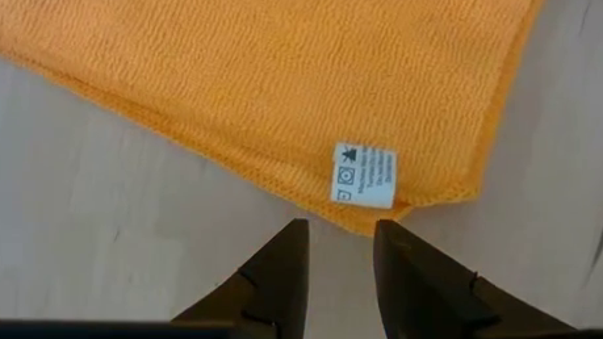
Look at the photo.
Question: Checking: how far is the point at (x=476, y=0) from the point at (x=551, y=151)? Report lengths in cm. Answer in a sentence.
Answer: The distance of the point at (x=476, y=0) from the point at (x=551, y=151) is about 6.1 centimetres.

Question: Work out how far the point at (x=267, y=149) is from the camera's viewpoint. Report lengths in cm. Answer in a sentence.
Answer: The point at (x=267, y=149) appears at a camera distance of 15.2 centimetres.

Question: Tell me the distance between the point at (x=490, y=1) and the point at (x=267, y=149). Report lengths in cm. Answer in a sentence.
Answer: As the crow flies, the point at (x=490, y=1) to the point at (x=267, y=149) is 9.6 centimetres.

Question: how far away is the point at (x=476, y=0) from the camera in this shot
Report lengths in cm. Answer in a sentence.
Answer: In this image, the depth of the point at (x=476, y=0) is roughly 15.2 centimetres.

